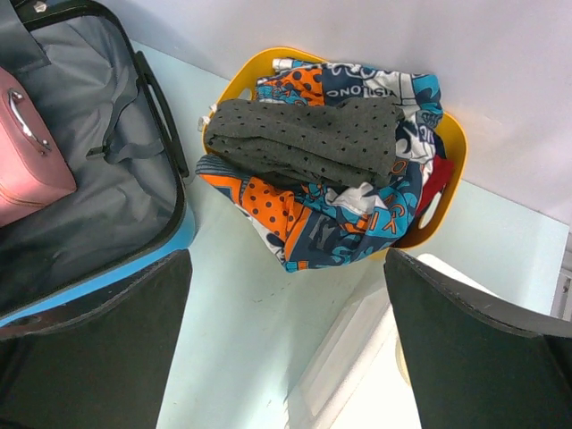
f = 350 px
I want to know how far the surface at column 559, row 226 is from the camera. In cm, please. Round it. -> Looks like 51 cm.
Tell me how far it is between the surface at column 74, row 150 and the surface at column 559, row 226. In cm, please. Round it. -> About 74 cm, straight-line.
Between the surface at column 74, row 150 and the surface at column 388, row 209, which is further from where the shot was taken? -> The surface at column 74, row 150.
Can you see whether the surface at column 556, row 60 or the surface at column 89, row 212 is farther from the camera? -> The surface at column 89, row 212, by depth.
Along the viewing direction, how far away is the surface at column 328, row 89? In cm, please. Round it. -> It's about 46 cm away.
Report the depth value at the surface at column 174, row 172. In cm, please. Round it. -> It's 41 cm away.
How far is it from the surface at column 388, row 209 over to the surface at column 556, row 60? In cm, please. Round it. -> About 21 cm.
